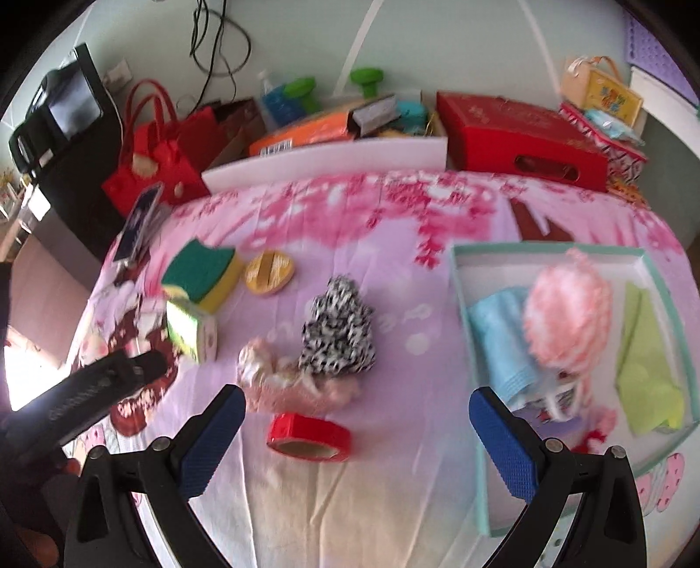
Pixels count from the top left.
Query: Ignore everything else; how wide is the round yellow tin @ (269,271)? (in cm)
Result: 5.2 cm, roughly.
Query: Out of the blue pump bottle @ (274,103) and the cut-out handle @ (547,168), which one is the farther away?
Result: The blue pump bottle sits farther back.
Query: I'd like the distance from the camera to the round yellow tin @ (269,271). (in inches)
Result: 9.9 in or so.
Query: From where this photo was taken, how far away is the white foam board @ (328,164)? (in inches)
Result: About 14.2 in from the camera.
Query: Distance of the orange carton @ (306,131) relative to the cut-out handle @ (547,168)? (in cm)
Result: About 41.8 cm apart.
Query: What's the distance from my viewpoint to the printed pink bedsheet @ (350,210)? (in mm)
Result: Approximately 305 mm.
